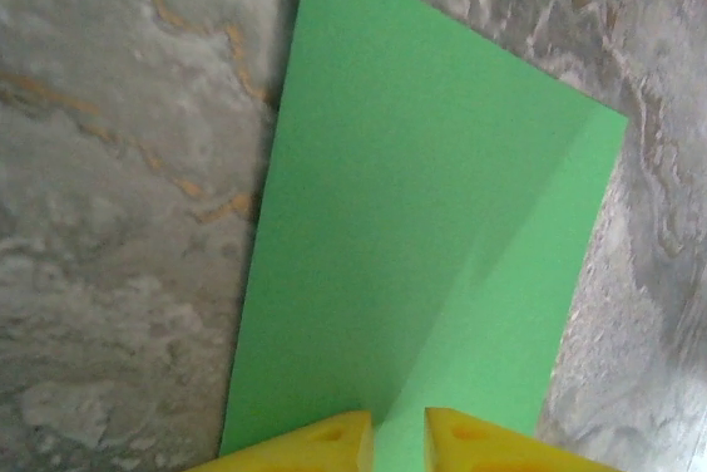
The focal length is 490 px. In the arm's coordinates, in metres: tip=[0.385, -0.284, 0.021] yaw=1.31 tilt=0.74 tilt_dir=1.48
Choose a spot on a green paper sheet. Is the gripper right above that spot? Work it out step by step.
Green paper sheet: at (438, 180)
Spot straight below the gripper: (382, 427)
Gap right in the picture ≈ 0.012 m
Gap up in the picture ≈ 0.048 m
Picture right, in the arm's axes = (cos(yaw), sin(yaw)) = (cos(1.31), sin(1.31)) = (0.258, 0.966)
Picture up, in the arm's axes = (-sin(yaw), cos(yaw)) = (-0.966, 0.258)
Move = gap right * picture right + gap up * picture up = 0.012 * (0.258, 0.966) + 0.048 * (-0.966, 0.258) = (-0.043, 0.024) m
Goal = tip + move = (0.385, -0.284) + (-0.043, 0.024) = (0.342, -0.260) m
Distance to move = sqrt((-0.043)^2 + 0.024^2) = 0.049 m
Lined up (within 0.02 m)? 0.049 >= 0.02, so no
